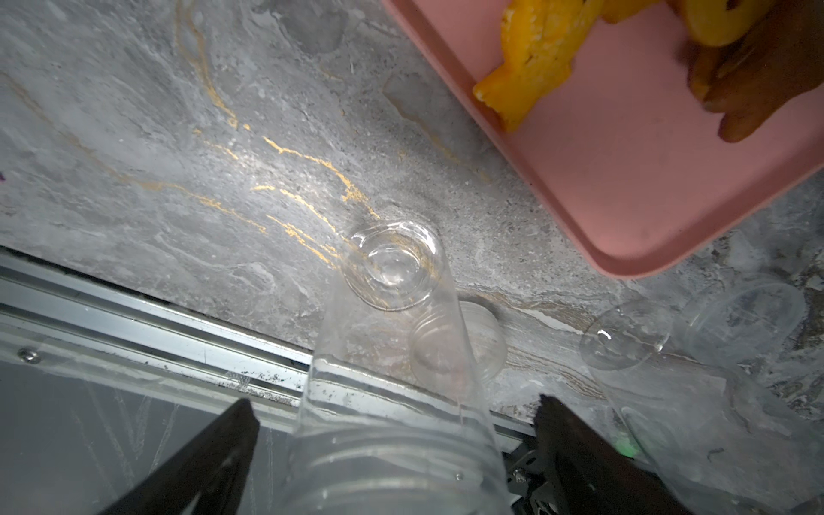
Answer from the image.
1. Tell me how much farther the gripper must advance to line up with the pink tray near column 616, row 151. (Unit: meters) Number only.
0.089
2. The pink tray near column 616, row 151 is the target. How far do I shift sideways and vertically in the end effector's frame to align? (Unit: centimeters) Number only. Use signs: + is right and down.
[+10.8, -6.6]
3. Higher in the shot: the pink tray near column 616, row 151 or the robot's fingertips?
the pink tray near column 616, row 151
